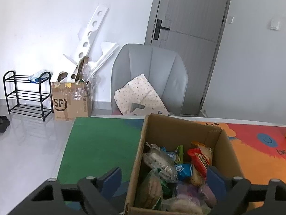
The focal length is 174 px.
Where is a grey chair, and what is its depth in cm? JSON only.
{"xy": [152, 71], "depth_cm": 106.6}
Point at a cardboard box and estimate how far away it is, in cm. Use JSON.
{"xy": [226, 149], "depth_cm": 30.2}
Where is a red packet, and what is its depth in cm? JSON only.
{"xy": [199, 161], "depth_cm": 29.9}
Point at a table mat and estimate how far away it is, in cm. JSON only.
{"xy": [96, 144], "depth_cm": 37.8}
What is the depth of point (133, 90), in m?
0.991
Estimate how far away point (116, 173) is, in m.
0.129
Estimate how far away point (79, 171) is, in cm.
30.0
